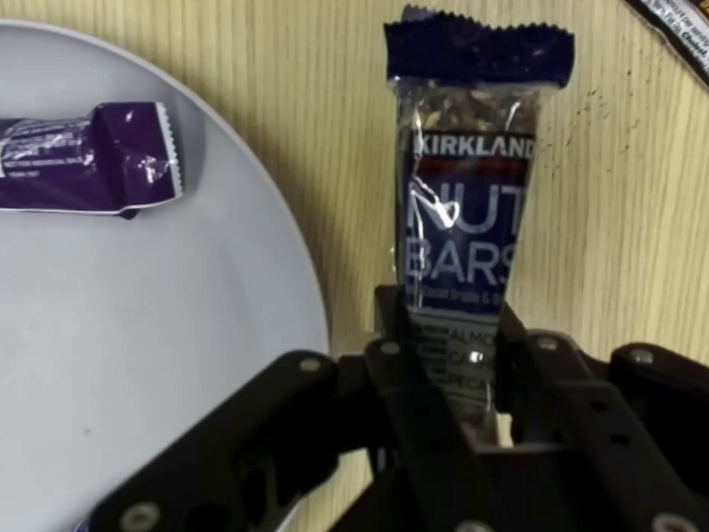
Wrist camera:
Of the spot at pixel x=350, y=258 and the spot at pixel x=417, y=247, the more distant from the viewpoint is the spot at pixel x=350, y=258.
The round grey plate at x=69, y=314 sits 0.23 meters from the camera.
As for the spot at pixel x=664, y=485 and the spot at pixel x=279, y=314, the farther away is the spot at pixel x=279, y=314.
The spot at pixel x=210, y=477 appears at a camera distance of 0.09 meters.
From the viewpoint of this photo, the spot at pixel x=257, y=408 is 0.10 meters away.
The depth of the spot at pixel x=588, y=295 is 0.22 meters.
